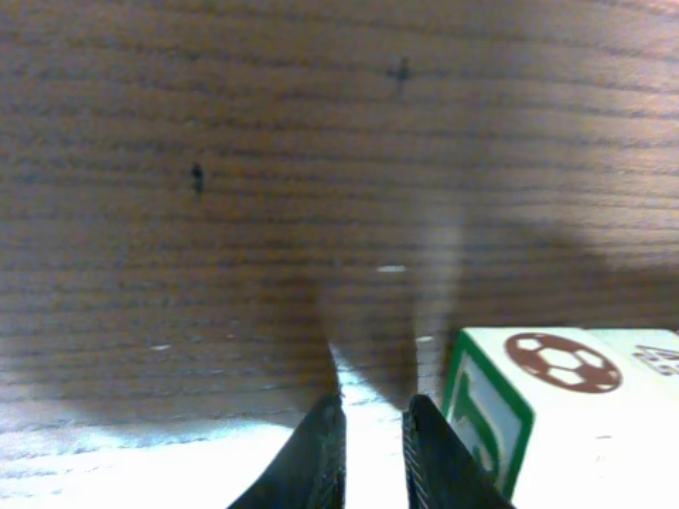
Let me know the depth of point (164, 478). 95 mm.
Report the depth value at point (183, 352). 87 mm.
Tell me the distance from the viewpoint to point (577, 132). 87 mm.
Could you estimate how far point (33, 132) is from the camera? 71 mm.
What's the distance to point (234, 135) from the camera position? 76 mm.
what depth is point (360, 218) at 85 mm.
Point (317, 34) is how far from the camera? 74 mm.
